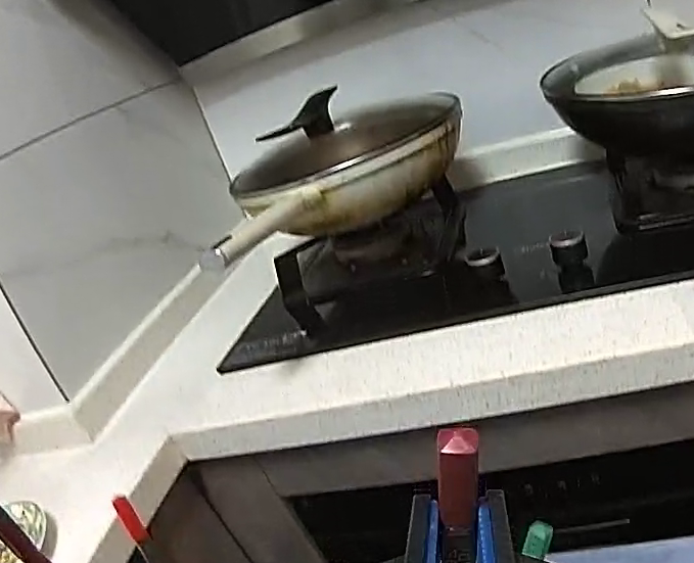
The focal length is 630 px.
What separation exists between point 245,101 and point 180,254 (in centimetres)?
30.7

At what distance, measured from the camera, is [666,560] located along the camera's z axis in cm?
34.8

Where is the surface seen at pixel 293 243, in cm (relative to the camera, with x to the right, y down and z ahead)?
(-9.4, -6.7, 111.2)

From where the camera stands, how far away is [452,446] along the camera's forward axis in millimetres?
107

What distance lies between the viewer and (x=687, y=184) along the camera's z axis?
667 millimetres

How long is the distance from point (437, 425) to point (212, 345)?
1.237 ft

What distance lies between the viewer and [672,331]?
0.481 metres

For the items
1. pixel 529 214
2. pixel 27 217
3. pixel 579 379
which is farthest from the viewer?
pixel 529 214

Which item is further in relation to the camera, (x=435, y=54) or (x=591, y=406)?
(x=435, y=54)

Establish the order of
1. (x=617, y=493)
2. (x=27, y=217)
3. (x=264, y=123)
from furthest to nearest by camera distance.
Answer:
(x=264, y=123), (x=27, y=217), (x=617, y=493)

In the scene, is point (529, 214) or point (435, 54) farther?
point (435, 54)

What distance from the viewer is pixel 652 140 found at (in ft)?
2.046

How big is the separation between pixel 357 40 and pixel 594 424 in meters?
0.740

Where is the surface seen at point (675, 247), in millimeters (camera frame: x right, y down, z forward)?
(336, -42, 595)

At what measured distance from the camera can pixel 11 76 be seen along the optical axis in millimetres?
716

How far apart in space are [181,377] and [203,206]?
1.277 ft

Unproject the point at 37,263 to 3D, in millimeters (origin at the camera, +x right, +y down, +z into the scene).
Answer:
(-385, -32, 719)

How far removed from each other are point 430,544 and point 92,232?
81.4 centimetres

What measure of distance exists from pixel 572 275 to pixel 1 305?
64.3 centimetres

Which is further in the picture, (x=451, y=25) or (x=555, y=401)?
(x=451, y=25)

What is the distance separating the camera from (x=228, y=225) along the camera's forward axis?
1.144 metres

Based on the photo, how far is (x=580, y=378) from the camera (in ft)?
1.655

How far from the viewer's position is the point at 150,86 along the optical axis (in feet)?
3.265
